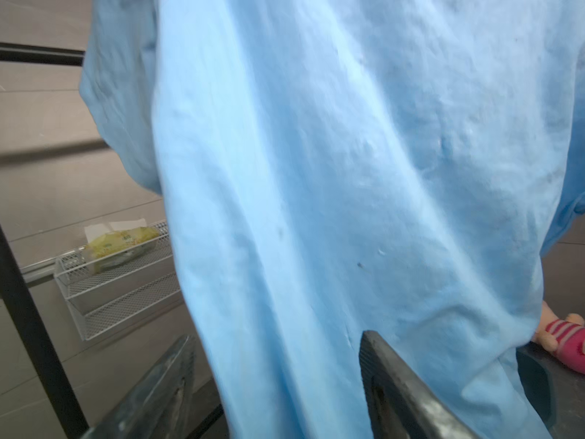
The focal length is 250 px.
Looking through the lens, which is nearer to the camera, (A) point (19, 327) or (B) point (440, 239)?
(B) point (440, 239)

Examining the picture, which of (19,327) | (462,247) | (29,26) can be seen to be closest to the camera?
(462,247)

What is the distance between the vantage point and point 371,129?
0.137 metres

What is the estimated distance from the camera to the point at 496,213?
16.5cm

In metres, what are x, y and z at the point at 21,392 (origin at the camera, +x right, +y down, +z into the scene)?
(-0.524, 0.313, 0.453)

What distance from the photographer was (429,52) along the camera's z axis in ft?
0.441

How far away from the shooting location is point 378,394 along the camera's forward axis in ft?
0.231

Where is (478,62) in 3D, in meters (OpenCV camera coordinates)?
(0.106, -0.085, 0.145)

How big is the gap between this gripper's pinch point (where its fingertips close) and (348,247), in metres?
0.074

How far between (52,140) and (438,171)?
664 millimetres

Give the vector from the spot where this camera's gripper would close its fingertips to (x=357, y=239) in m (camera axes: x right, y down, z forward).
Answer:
(0.044, -0.036, 0.053)

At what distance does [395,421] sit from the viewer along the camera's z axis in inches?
2.34

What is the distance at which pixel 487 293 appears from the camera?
17.6cm

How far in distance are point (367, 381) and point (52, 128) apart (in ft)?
2.210

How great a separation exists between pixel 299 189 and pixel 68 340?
646 mm

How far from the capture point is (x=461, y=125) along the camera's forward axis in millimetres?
147

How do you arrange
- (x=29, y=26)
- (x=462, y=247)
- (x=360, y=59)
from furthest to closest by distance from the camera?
(x=29, y=26) > (x=462, y=247) > (x=360, y=59)

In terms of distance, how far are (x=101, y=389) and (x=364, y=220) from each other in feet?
2.328

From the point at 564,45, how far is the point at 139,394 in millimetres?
279

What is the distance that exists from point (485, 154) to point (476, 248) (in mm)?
58

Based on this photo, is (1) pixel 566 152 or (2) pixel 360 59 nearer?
(2) pixel 360 59

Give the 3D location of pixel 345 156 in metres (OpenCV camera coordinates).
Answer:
(0.029, -0.033, 0.135)

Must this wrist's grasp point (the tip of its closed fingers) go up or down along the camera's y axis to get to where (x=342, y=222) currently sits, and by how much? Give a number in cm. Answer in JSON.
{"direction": "up", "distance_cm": 4.5}

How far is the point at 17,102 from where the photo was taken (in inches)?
16.72

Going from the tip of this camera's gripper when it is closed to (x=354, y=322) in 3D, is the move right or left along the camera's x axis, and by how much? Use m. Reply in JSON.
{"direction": "right", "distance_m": 0.044}

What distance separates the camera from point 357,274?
0.155 meters

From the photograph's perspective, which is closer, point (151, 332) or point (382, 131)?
point (382, 131)
